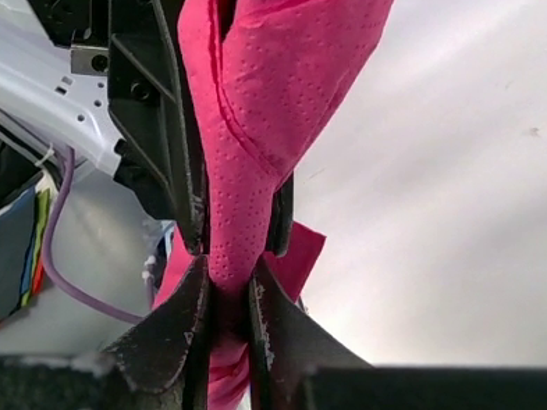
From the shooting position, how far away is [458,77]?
0.494m

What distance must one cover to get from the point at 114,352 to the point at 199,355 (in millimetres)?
16

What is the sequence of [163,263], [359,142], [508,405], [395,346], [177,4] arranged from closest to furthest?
[508,405] → [177,4] → [395,346] → [359,142] → [163,263]

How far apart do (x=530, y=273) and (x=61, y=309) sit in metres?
0.501

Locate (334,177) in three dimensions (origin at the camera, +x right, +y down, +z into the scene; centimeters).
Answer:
(5.6, -2.6, 51.0)

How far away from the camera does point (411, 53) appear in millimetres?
548

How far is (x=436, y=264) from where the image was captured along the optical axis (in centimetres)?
40.4

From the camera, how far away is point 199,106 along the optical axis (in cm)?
10.6

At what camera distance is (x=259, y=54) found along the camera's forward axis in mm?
96

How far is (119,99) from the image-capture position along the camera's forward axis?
176 millimetres

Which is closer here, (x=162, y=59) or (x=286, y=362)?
(x=286, y=362)

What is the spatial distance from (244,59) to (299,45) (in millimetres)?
10

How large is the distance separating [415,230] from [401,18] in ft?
0.891

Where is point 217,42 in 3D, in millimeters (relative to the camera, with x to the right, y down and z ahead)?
(-10, -30, 100)

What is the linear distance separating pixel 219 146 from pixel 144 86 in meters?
0.078

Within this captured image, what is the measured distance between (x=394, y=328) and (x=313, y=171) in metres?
0.188

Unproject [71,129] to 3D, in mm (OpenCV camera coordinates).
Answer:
(-165, -62, 436)

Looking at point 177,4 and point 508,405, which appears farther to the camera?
point 177,4

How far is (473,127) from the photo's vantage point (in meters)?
0.454

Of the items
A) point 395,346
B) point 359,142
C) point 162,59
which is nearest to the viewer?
point 162,59

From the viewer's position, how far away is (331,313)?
0.429 metres

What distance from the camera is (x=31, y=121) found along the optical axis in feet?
1.471

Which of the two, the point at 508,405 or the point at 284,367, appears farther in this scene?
the point at 284,367
